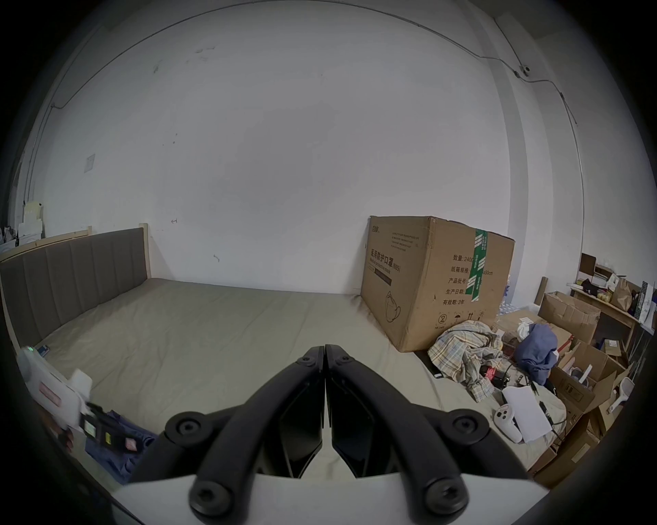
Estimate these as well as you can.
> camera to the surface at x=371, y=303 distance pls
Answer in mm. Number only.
1015
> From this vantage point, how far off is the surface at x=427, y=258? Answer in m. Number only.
0.576
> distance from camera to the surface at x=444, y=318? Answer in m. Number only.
0.636
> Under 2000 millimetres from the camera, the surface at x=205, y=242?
Yep
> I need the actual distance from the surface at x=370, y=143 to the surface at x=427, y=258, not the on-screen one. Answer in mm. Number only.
861
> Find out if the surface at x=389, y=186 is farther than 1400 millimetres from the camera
Nope
